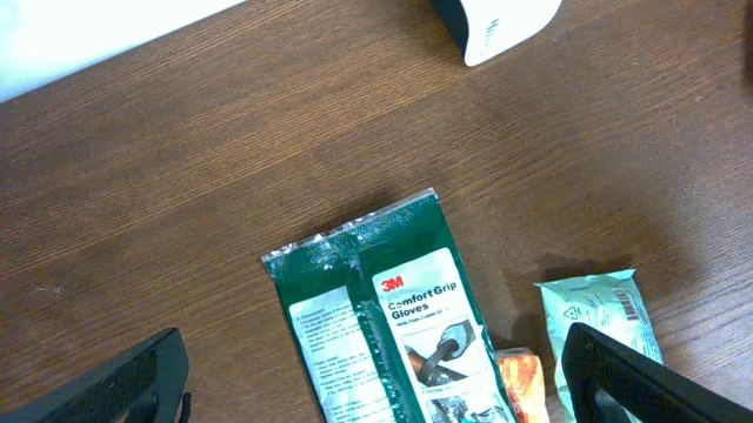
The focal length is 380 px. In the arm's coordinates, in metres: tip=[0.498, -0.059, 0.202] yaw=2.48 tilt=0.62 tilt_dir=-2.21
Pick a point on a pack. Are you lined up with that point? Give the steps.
Pack: pixel (382, 313)
Going straight down, the gripper lands at: (380, 301)
Gap right in the picture ~ 0.003 m
Gap up in the picture ~ -0.008 m
Picture right, in the arm's axes = (cos(yaw), sin(yaw)) = (cos(2.48), sin(2.48)) = (-0.789, 0.614)
Picture up, in the arm's axes = (-sin(yaw), cos(yaw)) = (-0.614, -0.789)
Move = gap right * picture right + gap up * picture up = 0.003 * (-0.789, 0.614) + (-0.008) * (-0.614, -0.789) = (0.003, 0.008) m
Goal = tip + move = (0.498, -0.059) + (0.003, 0.008) = (0.501, -0.051) m
Length of the move = sqrt(0.003**2 + 0.008**2) = 0.009 m
Lined up (within 0.02 m)? 0.009 < 0.02, so yes
